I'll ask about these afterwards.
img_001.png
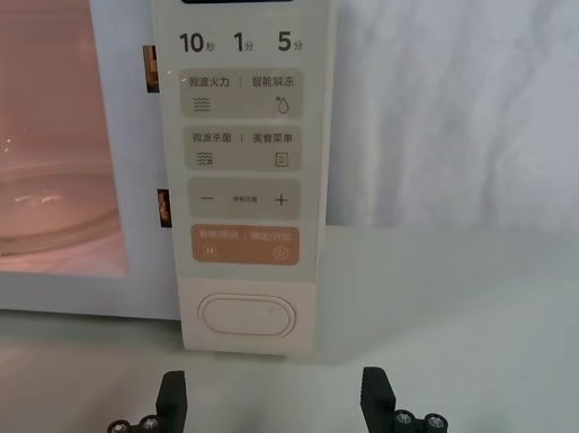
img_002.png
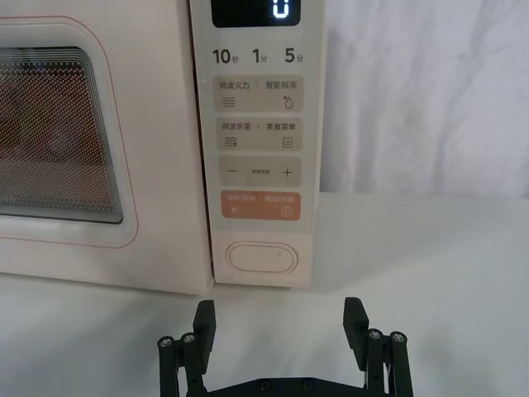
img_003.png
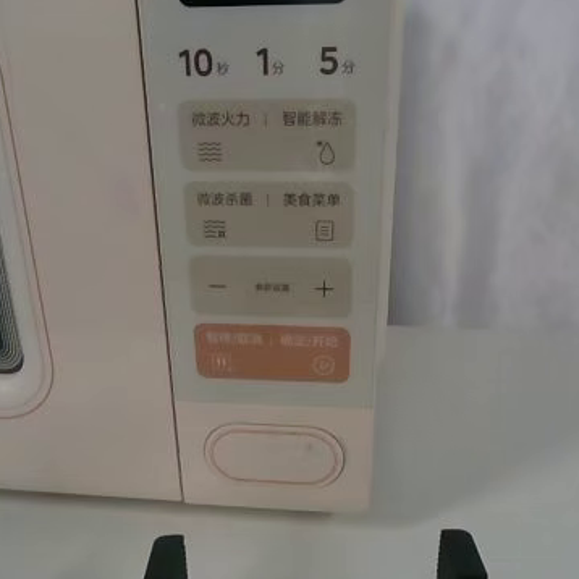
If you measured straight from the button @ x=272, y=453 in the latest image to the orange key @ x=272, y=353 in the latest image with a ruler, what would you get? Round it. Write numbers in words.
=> two inches
